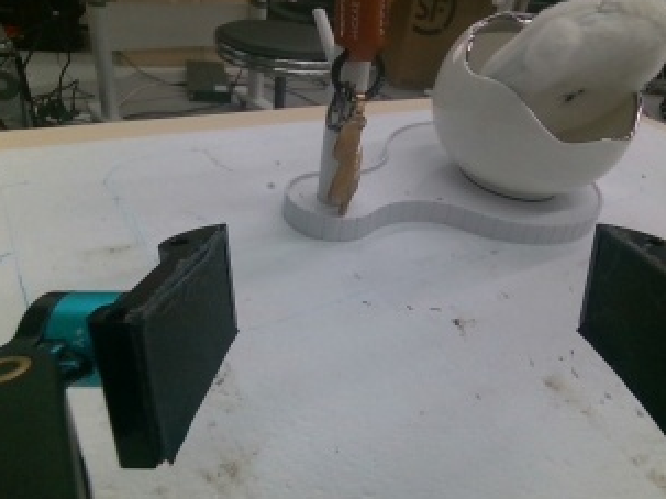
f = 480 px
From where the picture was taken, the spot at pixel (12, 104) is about 55 inches away.
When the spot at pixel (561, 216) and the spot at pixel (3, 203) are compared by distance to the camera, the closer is the spot at pixel (3, 203).
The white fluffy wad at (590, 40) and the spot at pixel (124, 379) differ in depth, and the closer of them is the spot at pixel (124, 379).
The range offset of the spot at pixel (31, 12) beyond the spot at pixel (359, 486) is 78 inches.
